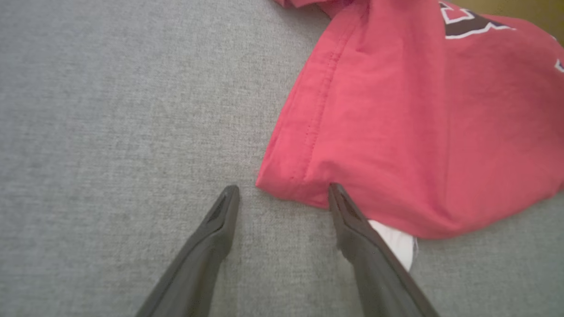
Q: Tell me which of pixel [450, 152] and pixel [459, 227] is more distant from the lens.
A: pixel [450, 152]
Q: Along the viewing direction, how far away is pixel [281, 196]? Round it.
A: 10 cm
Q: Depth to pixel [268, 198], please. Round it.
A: 10 cm
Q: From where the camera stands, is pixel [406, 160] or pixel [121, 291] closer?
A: pixel [121, 291]
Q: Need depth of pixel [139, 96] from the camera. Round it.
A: 11 cm
